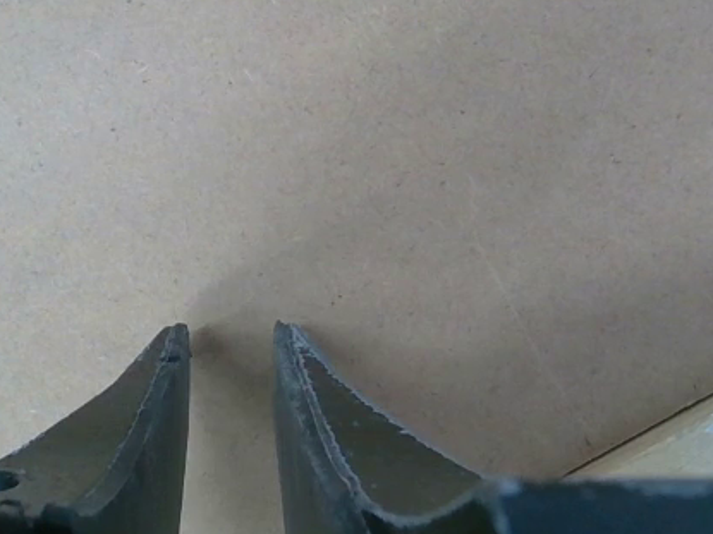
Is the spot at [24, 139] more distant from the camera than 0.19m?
Nope
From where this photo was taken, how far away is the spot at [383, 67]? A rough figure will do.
I'd say 0.15m.
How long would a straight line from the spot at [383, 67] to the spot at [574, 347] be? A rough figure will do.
Around 0.07m.
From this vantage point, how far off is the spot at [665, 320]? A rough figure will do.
That's 0.16m.
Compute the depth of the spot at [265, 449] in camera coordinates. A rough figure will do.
Estimated at 0.16m.
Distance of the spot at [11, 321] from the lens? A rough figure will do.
Approximately 0.15m.
